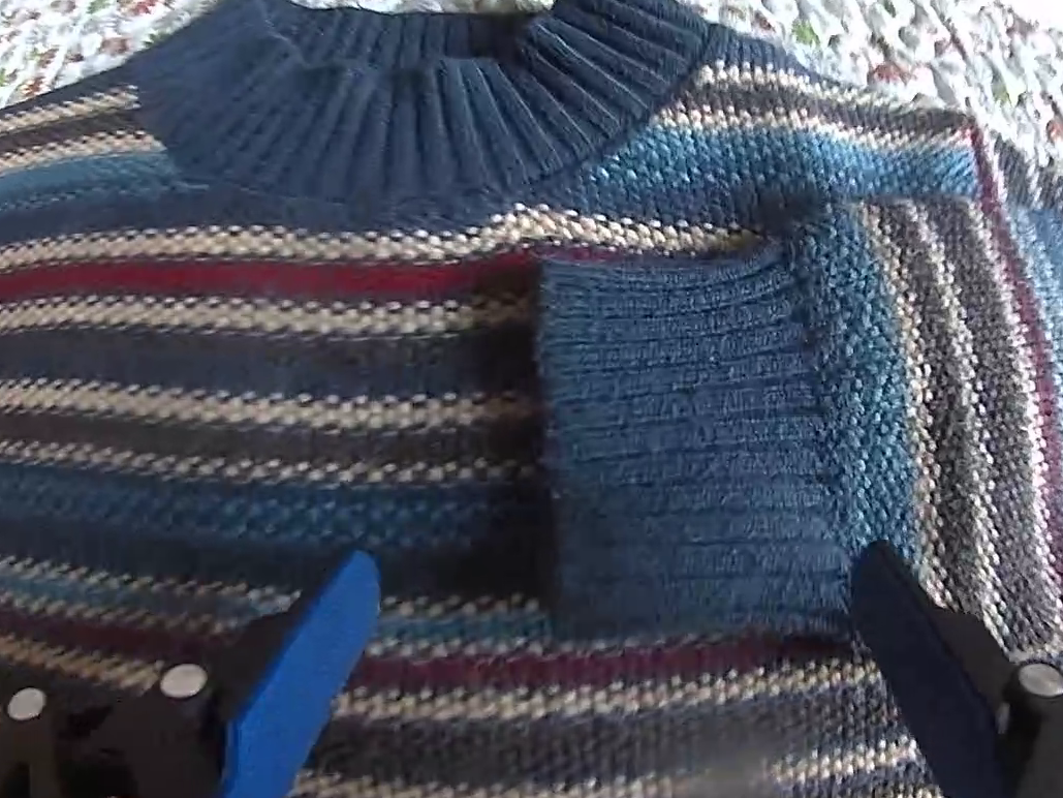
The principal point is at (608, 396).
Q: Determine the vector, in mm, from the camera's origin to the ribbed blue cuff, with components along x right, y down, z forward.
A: (15, 9, 133)
